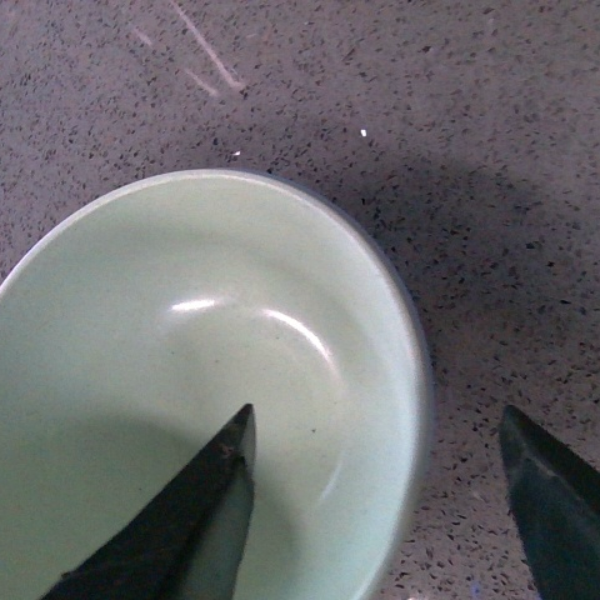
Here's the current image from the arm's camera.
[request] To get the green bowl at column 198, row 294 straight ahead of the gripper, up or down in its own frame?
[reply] down
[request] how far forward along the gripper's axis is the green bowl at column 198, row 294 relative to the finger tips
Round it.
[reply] 0.09 meters
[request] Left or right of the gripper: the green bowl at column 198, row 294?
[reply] left
